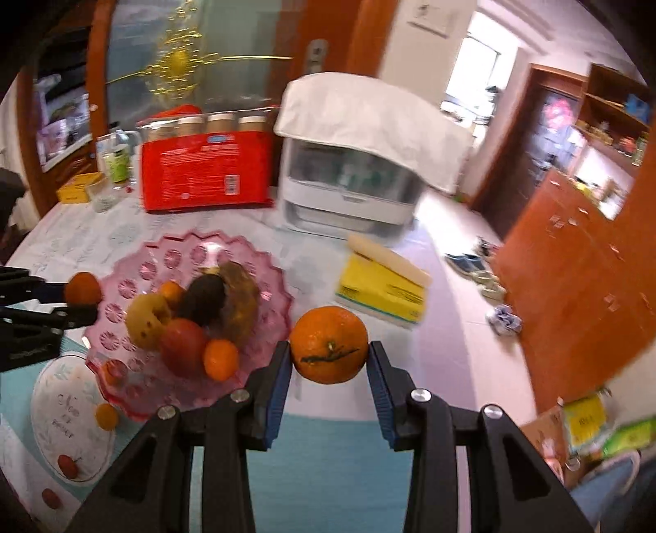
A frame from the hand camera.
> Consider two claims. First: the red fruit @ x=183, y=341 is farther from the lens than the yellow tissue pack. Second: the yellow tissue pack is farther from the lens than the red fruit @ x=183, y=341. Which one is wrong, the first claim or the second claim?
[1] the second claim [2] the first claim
[2] the first claim
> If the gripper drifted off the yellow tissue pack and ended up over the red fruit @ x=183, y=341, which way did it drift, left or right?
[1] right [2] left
[2] left
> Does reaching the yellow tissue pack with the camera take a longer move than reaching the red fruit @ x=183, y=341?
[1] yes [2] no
[1] yes
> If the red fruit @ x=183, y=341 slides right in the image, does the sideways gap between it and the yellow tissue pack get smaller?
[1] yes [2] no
[1] yes
